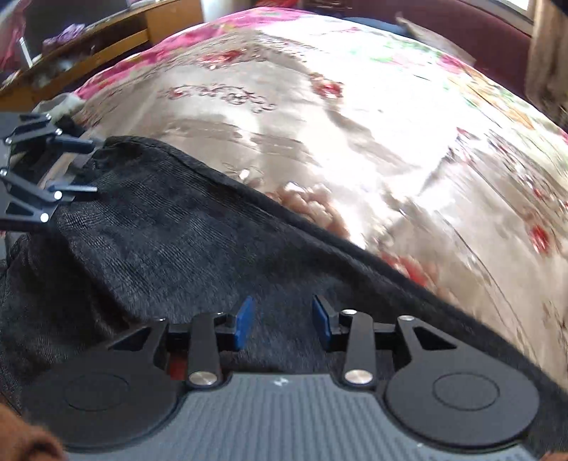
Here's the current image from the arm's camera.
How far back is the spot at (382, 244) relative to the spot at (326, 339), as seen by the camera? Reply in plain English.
Subtracting the depth of the spot at (326, 339) from that of the spot at (382, 244) gives 15.6 cm.
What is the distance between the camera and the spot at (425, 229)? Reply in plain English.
The spot at (425, 229) appears at a camera distance of 25.5 cm.
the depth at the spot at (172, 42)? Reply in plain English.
Looking through the camera, the spot at (172, 42) is about 64.8 cm away.
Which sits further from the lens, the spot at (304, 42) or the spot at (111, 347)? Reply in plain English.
In terms of distance to the camera, between the spot at (111, 347) and the spot at (304, 42) the larger belongs to the spot at (304, 42).
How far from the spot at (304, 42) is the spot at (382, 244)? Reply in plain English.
The distance from the spot at (382, 244) to the spot at (304, 42) is 62.6 cm.
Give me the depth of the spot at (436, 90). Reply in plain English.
Seen from the camera, the spot at (436, 90) lies at a depth of 43.9 cm.
